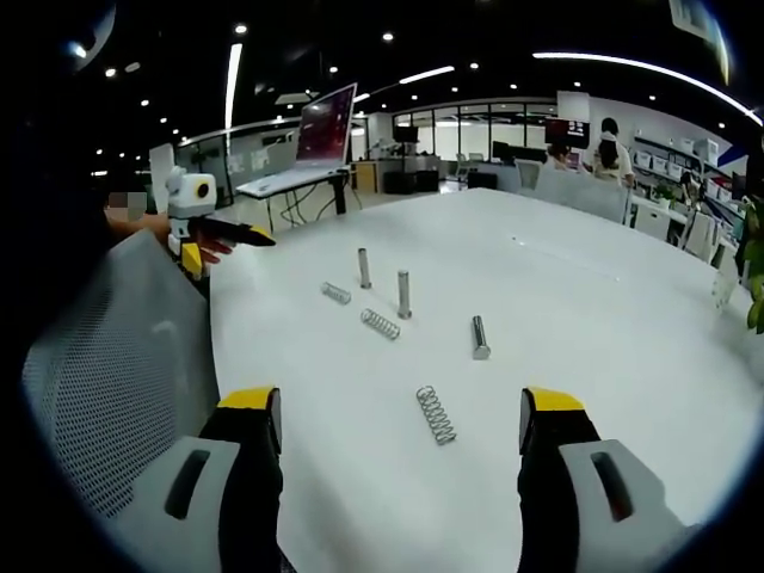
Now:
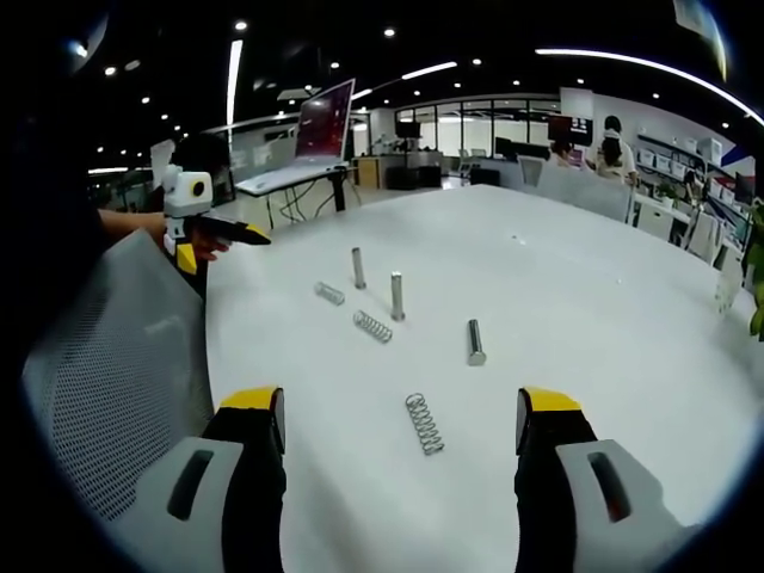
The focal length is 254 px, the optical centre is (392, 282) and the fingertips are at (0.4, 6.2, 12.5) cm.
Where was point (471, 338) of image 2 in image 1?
[475, 333]
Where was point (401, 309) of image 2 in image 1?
[408, 307]
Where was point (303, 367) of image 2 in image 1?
[309, 367]
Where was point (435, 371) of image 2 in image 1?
[442, 366]
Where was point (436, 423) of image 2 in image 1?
[447, 414]
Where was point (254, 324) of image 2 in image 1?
[261, 324]
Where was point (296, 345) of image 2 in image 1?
[304, 344]
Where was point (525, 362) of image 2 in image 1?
[527, 357]
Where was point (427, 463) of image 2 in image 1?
[435, 457]
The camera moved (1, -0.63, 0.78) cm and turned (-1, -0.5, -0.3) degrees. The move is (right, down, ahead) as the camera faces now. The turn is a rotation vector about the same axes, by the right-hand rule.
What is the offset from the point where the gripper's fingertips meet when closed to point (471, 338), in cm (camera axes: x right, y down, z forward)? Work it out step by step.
In image 1: (475, 333)
Lens distortion: small
Corrected for the turn = (475, 333) rotated by (1, 0.5, 0.3) degrees = (477, 329)
Shift in y = 329 − 338 = -9 px, too small to triangulate
Estimated depth ≈ 24.7 cm
Right of the camera ≈ 8.0 cm
Down from the camera ≈ 5.7 cm
Offset = (right, down, depth) − fingertips = (8.0, 5.7, 24.7) − (0.4, 6.2, 12.5) = (7.6, -0.5, 12.2) cm
If I closed now, would that point be between the fingertips? no
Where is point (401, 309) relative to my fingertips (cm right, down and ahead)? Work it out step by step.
In image 1: (408, 307)
Lens distortion: small
Corrected for the turn = (408, 307) rotated by (1, 0.5, 0.3) degrees = (410, 303)
Shift in x = 410 − 401 = 9 px, too small to triangulate
Estimated depth ≈ 28.8 cm
Right of the camera = (x − centre x) × depth ÷ focal length = (401 − 392) × 28.8 ÷ 254 = 1.0 cm
Down from the camera = (y − centre y) × depth ÷ focal length = (309 − 282) × 28.8 ÷ 254 = 3.1 cm
Offset = (right, down, depth) − fingertips = (1.0, 3.1, 28.8) − (0.4, 6.2, 12.5) = (0.6, -3.1, 16.3) cm
If I closed now, would that point be between the fingertips? no
